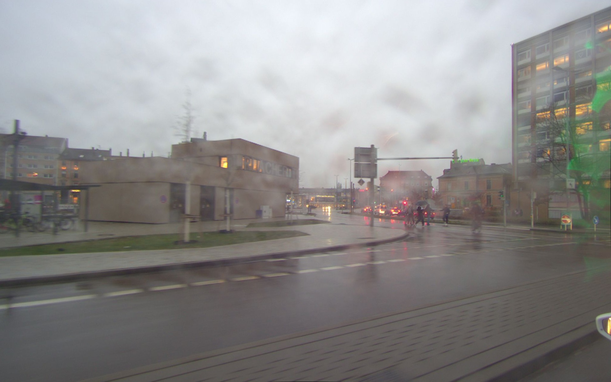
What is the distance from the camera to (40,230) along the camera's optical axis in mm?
16148

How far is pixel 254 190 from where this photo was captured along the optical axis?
32591mm

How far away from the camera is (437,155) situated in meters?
26.3

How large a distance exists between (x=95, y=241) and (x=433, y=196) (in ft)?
198

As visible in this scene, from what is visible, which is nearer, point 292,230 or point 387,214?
point 292,230

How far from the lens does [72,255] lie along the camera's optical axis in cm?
861

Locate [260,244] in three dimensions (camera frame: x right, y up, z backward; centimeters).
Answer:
(-160, -167, -1051)

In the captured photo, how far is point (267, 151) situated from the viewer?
114ft

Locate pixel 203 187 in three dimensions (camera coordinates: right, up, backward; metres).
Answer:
(-8.80, 0.44, -26.44)

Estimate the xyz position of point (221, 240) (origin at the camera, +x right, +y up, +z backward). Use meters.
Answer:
(-3.34, -1.73, -12.08)

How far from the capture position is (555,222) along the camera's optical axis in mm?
23243

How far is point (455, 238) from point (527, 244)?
113 ft

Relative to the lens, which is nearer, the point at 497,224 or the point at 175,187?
the point at 175,187

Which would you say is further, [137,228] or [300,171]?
[300,171]

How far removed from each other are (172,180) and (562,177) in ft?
96.8

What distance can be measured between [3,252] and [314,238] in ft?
32.8

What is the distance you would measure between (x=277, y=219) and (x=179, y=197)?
851 cm

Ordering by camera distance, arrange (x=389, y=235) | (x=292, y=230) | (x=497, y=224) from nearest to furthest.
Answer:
(x=389, y=235)
(x=292, y=230)
(x=497, y=224)

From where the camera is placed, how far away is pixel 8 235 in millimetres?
14203

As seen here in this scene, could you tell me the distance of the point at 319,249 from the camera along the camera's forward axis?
10.2 m

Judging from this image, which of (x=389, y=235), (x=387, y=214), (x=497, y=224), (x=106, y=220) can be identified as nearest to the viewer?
(x=389, y=235)

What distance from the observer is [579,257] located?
869 inches

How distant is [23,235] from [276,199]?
24136 mm
